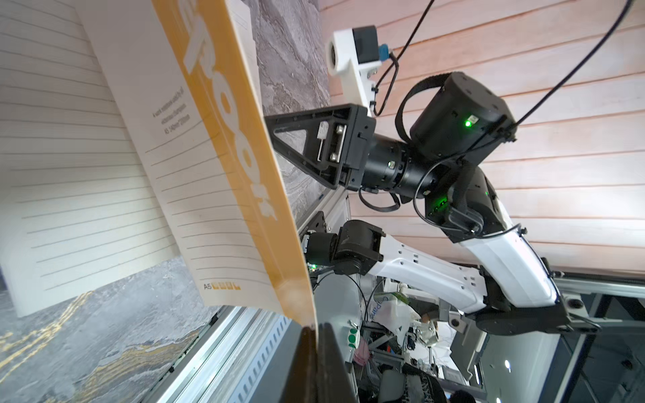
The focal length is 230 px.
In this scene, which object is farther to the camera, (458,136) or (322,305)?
(322,305)

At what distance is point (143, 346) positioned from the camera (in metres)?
0.196

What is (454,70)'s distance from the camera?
1.682ft

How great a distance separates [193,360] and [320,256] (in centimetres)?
24.3

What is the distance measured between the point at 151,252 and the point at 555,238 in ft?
2.783

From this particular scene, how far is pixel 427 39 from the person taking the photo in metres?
0.507

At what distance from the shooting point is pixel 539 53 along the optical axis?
0.455 metres

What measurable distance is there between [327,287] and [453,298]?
0.277 m

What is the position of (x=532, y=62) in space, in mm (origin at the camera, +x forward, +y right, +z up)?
(464, 443, 277)

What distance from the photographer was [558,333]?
0.337 meters

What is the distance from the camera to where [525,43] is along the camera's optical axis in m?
0.456

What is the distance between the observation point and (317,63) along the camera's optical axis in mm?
516

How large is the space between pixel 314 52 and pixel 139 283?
1.679 ft

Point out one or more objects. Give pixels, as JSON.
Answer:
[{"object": "yellow-and-white cover", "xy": [223, 146]}]

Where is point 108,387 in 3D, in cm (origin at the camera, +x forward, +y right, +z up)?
(17.3, -16.1, -13.1)

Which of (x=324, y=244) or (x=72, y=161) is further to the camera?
(x=324, y=244)

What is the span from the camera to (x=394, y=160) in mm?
233

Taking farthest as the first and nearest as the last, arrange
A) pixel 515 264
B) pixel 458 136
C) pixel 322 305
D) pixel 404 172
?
pixel 322 305 → pixel 515 264 → pixel 404 172 → pixel 458 136
